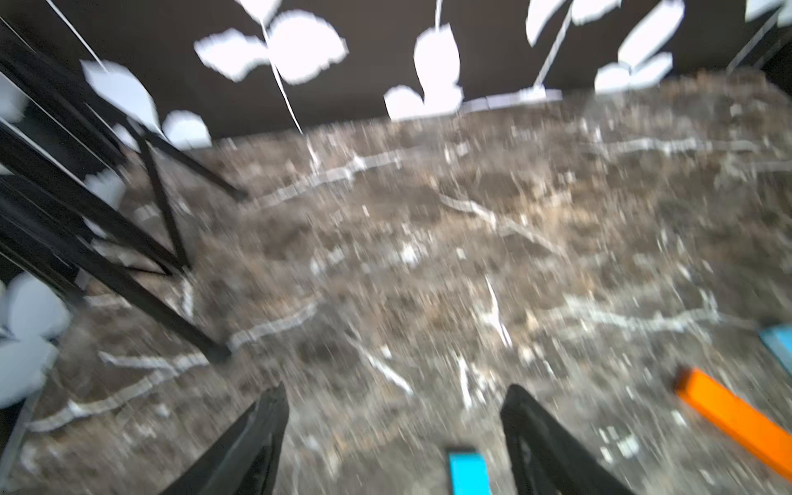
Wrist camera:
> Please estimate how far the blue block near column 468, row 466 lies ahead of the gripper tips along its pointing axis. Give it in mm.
64 millimeters.
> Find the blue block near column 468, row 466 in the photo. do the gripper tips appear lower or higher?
Higher.
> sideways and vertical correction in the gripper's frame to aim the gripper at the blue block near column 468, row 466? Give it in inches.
Right 2.6 inches; down 6.8 inches.
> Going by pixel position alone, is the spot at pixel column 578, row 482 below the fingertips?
Yes.
